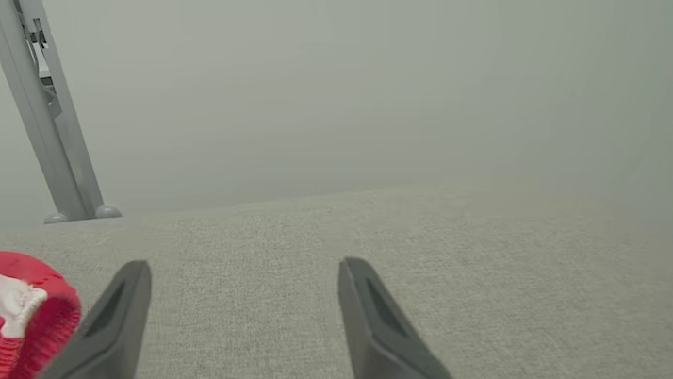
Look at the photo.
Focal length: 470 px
What is the depth value of the post at (23,45)?
Answer:
Seen from the camera, the post at (23,45) lies at a depth of 20.7 in.
Out of the surface at (385,93) and the surface at (451,188), which is closer in?
Answer:
Checking the surface at (385,93) against the surface at (451,188), the one with less depth is the surface at (451,188).
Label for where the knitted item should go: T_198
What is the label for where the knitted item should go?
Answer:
The label is T_198.
Distance from the post at (23,45) to the surface at (451,188)?
Answer:
The surface at (451,188) and the post at (23,45) sit about 20.7 in from each other.
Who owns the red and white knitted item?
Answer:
The photo doesn't show who owns it, so I can't tell.
Pick the farther one: the surface at (597,339) or the surface at (583,76).
Answer:
Of the surface at (597,339) and the surface at (583,76), the one with the larger depth is the surface at (583,76).
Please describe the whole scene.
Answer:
Two dark gripper fingers reach in from the bottom over a flat, grey, woven-looking surface. A red and white knitted item sits at the lower left edge, and a grey metal post stands at the upper left. The background is a plain, pale grey-green.
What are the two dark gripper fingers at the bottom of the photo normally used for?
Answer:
Grasping and holding objects
